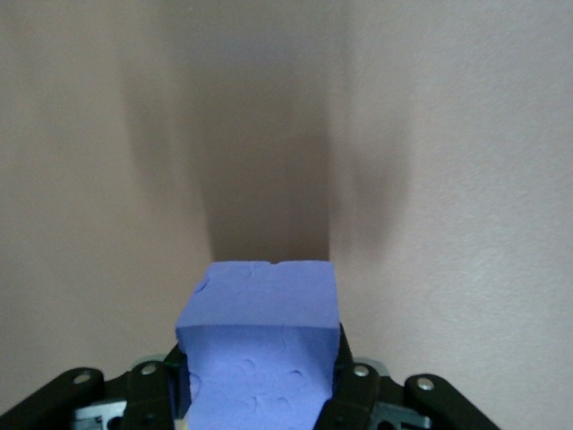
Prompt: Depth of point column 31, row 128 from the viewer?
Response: About 21.3cm.

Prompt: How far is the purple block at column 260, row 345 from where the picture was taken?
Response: About 12.1cm.

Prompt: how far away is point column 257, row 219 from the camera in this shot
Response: About 18.9cm.

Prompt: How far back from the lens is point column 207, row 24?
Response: About 16.6cm.

